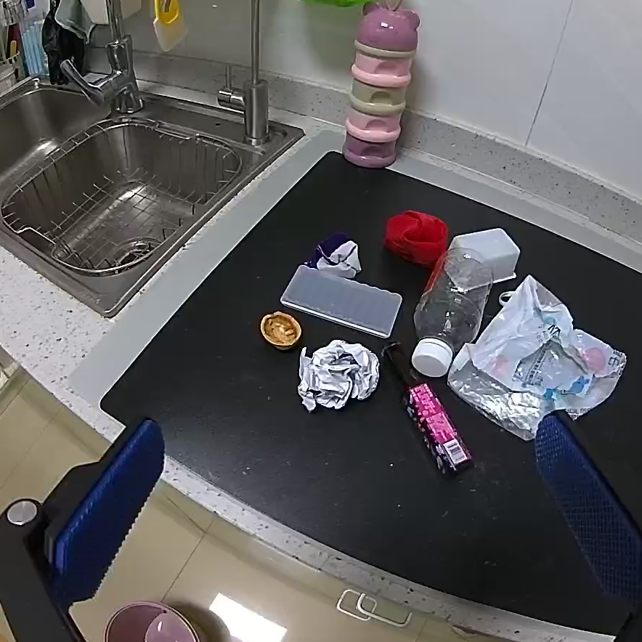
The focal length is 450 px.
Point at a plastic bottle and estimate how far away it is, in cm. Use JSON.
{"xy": [449, 312], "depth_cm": 38.2}
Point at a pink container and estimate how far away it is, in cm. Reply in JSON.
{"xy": [360, 152], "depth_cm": 57.9}
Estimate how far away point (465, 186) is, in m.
0.59
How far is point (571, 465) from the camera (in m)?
0.09
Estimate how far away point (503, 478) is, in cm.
32.9
